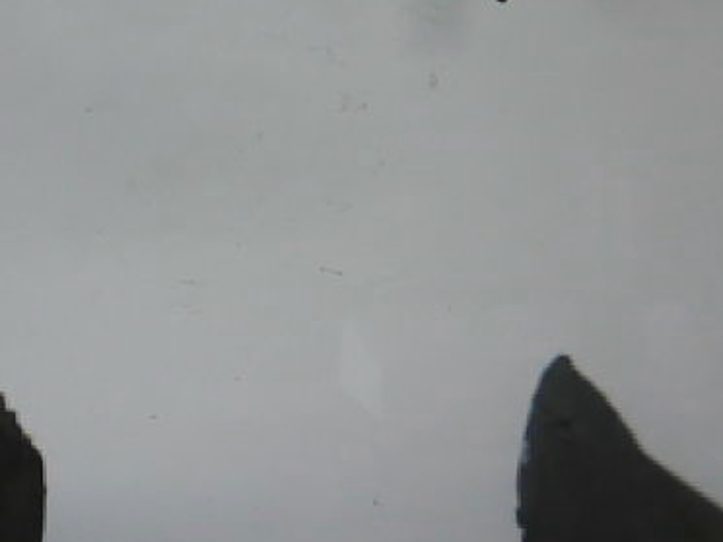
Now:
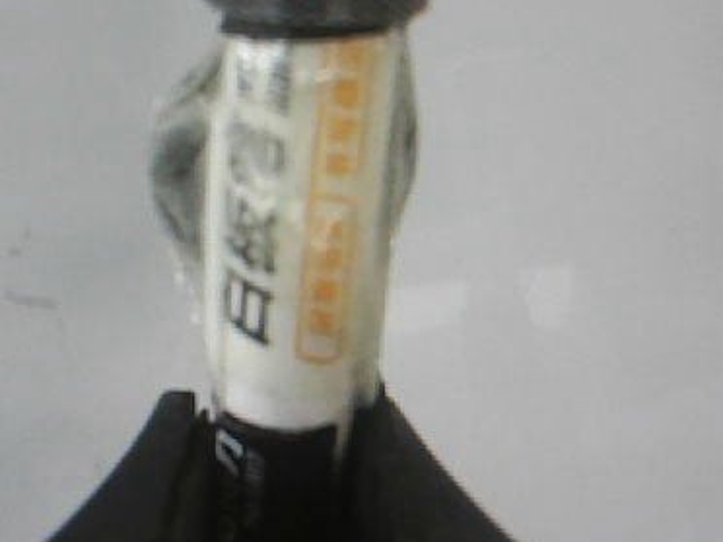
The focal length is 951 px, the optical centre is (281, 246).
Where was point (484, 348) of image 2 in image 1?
[663, 30]
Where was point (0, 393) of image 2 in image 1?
[292, 9]
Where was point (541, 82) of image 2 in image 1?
out of view
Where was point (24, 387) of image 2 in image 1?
[309, 7]
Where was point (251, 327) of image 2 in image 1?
out of view
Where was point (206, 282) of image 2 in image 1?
out of view
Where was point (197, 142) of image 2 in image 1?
out of view
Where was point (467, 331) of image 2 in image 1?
[652, 10]
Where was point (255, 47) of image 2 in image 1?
out of view
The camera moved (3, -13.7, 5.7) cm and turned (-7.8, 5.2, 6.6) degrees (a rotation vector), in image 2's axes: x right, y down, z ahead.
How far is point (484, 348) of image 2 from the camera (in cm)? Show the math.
Match in image 1: (663, 30)
Lens distortion: small
With the camera's turn undone = (663, 30) rotated by (7.8, -5.2, -6.6) degrees = (546, -141)
Disparity in y = -141 - 348 = -489 px
Pixels from centre = -141 - 246 = -387 px
Depth = (focal length × move down - pixels from centre × move ahead) / disparity = (951 × (-13.7) - (-387) × 5.7) / (-489) = (-13028.7 - (-2205.9)) / (-489) = -10822.8 / (-489) = 22.1 cm
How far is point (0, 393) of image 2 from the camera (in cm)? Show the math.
Match in image 1: (292, 9)
Lens distortion: small
With the camera's turn undone = (292, 9) rotated by (7.8, -5.2, -6.6) degrees = (168, -130)
Disparity in y = -130 - 393 = -523 px
Pixels from centre = -130 - 246 = -376 px
Depth = (focal length × move down - pixels from centre × move ahead) / disparity = (951 × (-13.7) - (-376) × 5.7) / (-523) = (-13028.7 - (-2143.2)) / (-523) = -10885.5 / (-523) = 20.8 cm
